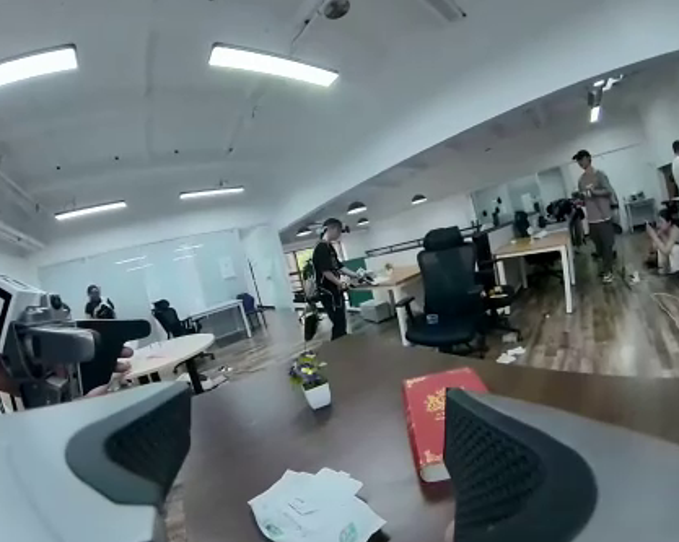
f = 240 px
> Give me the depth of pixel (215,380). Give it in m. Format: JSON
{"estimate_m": 2.693}
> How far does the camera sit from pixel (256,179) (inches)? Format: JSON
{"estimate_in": 225.0}
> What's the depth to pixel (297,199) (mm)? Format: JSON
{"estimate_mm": 5231}
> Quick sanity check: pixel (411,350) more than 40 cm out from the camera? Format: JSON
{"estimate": true}
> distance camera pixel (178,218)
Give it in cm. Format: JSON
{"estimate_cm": 477.2}
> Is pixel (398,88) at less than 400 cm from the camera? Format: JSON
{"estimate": true}
